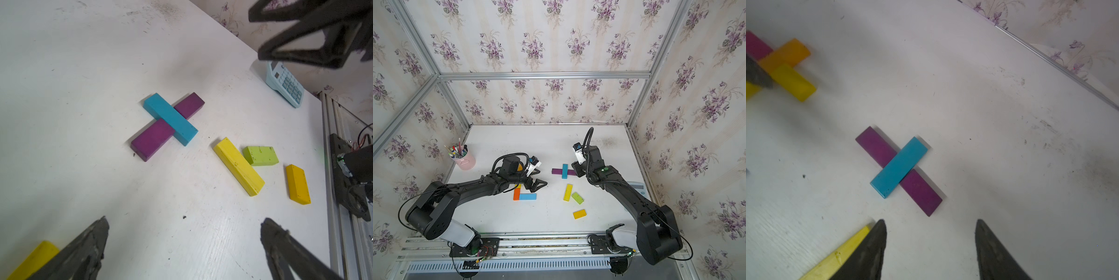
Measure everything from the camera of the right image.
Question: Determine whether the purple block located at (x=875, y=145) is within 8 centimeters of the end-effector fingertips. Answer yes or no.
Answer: No

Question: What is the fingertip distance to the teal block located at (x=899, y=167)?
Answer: Around 14.1 centimeters, I'd say.

